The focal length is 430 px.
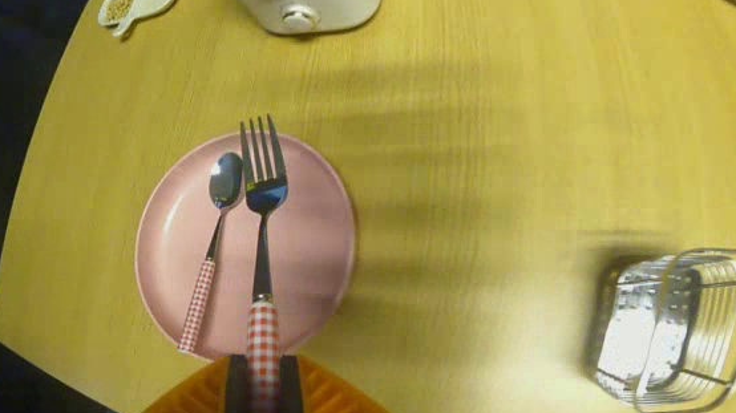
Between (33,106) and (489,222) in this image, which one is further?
(33,106)

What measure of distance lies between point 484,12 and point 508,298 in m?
0.279

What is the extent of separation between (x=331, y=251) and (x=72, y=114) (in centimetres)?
45.5

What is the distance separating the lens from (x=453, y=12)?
0.363 m

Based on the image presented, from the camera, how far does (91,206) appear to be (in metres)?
0.437

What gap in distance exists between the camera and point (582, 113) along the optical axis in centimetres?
31.0

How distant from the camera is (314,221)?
34.4 cm

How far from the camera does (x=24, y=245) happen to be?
1.518 feet

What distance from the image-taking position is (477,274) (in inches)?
12.30

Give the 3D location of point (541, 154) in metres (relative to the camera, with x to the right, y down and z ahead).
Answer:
(0.135, -0.043, 0.314)

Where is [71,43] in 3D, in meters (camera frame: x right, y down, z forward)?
(-0.478, -0.318, 0.552)

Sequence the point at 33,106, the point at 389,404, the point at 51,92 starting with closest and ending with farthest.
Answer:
the point at 389,404 < the point at 51,92 < the point at 33,106

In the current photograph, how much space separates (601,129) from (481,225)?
13.1cm

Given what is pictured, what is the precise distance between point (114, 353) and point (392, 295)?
0.985 feet

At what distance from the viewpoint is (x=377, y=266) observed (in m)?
0.335

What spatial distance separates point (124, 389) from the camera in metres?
0.364

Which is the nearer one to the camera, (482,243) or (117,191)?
(482,243)

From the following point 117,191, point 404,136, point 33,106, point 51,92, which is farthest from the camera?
point 33,106

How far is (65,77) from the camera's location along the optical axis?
52.9 centimetres

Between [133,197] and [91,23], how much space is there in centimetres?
40.8

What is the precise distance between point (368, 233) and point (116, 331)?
291 millimetres

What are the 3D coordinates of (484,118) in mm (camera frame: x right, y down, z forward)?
(95, -78, 334)

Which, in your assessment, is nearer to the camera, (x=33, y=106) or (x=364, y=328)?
(x=364, y=328)
